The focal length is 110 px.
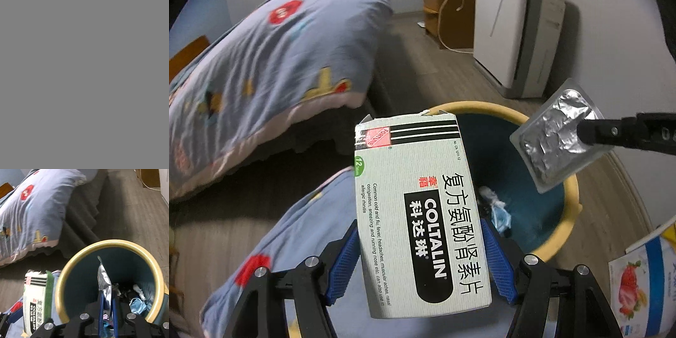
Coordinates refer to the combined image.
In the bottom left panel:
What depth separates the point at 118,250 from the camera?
0.298 m

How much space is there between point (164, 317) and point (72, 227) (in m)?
0.518

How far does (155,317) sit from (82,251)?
250 millimetres

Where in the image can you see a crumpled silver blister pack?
[104,281]

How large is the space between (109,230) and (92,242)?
0.896ft

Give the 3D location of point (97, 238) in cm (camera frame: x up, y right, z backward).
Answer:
(6.9, 6.2, -53.1)

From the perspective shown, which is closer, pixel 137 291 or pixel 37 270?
pixel 137 291

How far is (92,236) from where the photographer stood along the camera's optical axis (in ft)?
1.670

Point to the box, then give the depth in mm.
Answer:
(36, 301), 175 mm

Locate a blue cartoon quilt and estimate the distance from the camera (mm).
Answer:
[22, 216], 407 mm

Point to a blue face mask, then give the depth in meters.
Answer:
[137, 306], 0.319 meters

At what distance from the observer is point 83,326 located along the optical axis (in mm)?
66

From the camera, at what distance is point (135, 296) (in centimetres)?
36.3

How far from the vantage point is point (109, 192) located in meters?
1.135

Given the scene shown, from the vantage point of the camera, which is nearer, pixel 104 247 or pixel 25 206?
pixel 104 247

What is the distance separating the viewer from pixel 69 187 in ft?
1.022

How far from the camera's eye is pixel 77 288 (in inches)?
13.20

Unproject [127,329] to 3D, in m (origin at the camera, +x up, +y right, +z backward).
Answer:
(-0.050, 0.027, -0.060)

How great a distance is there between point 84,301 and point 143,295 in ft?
0.697

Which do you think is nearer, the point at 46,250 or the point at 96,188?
the point at 46,250

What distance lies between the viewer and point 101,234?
0.738m
